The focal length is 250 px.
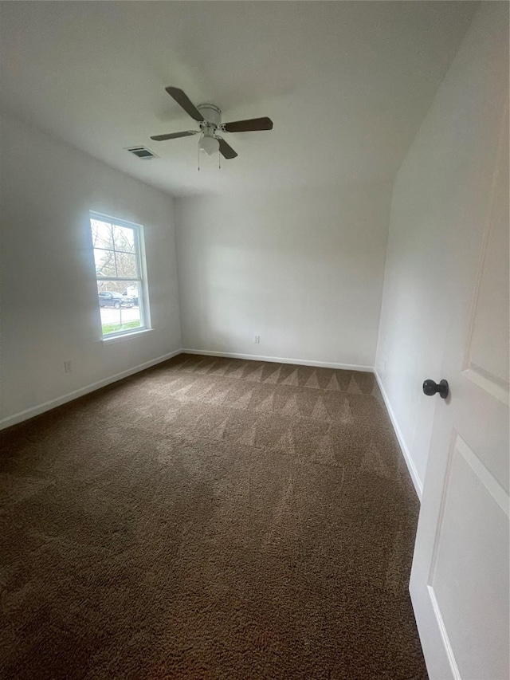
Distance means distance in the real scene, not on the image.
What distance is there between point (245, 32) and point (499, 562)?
2353 mm

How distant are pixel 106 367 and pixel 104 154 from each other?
2.41 m

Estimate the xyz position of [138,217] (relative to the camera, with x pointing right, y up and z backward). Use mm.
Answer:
(-1596, 1677, -3479)

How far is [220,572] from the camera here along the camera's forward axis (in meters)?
1.17

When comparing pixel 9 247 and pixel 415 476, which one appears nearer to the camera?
pixel 415 476

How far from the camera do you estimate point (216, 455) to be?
6.45ft

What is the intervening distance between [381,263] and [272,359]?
2.12 meters

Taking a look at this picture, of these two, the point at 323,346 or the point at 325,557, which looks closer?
the point at 325,557

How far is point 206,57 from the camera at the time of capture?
1528 mm

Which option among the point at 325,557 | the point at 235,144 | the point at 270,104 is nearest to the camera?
the point at 325,557

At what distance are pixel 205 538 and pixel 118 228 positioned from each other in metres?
3.55

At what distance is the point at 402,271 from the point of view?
247 cm

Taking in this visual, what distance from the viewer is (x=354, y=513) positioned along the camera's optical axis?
1479 millimetres

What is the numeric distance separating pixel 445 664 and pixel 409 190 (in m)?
3.02

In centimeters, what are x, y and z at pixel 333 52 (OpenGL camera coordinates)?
(45, 166, -147)

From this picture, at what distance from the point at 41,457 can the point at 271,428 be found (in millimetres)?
1801

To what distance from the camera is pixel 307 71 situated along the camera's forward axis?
160cm

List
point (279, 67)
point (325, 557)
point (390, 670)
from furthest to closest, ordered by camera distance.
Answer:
point (279, 67) → point (325, 557) → point (390, 670)

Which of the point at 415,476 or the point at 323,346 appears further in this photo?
the point at 323,346

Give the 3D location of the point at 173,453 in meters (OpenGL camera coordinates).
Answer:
(-0.64, -0.89, -1.98)

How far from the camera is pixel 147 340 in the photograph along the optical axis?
3.87 meters

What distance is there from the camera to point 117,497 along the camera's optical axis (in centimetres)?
158

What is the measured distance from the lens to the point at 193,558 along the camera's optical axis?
123cm
